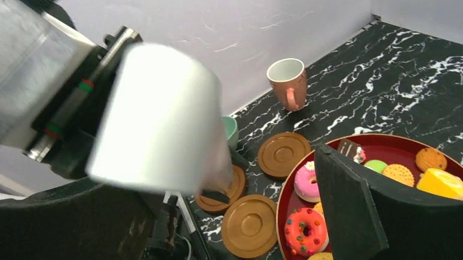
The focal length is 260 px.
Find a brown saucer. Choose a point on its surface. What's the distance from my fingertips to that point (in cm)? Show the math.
Where the fingertips would meet: at (241, 149), depth ≈ 14.9 cm
Brown saucer: at (248, 225), depth ≈ 44.8 cm
Forward = object depth − fingertip depth = 44.8 − 14.9 = 29.9 cm
Right of the fingertips ≈ -0.4 cm
Down from the fingertips ≈ 16.7 cm
Distance = √(forward² + right² + down²) = √(29.9² + (-0.4)² + 16.7²) = 34.2 cm
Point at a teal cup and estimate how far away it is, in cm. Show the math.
Pixel: (234, 131)
Edges: (228, 116), (235, 147)
Span in the image = √((235 − 228)² + (147 − 116)²) = 32 px
Actual span ≈ 7.1 cm
Depth = focal length × actual span / span in the image = 260 × 7.1 / 32 = 57.7 cm
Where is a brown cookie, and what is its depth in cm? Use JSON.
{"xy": [430, 159], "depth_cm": 41.2}
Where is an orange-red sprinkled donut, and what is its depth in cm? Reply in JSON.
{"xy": [306, 238], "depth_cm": 37.6}
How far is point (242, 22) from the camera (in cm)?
61.5
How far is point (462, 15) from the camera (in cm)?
59.3
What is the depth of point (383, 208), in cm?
7.1
